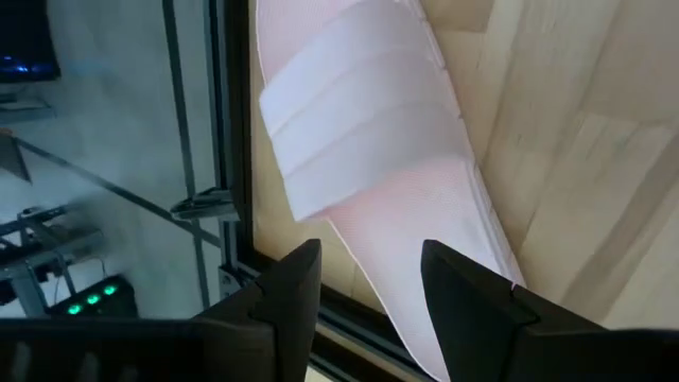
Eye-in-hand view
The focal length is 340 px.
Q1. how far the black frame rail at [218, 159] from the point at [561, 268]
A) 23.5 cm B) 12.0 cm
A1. A

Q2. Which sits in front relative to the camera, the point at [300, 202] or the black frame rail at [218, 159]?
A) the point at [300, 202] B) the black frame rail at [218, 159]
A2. A

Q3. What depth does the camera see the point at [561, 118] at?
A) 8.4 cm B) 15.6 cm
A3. B

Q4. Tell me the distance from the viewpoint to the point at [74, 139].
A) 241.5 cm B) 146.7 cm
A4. A

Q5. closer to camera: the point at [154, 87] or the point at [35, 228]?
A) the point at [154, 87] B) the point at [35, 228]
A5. A

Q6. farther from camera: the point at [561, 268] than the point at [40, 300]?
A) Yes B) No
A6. B

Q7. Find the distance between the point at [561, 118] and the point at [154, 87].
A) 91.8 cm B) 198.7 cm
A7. B

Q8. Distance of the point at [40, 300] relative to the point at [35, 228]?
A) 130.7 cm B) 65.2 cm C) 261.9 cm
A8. B

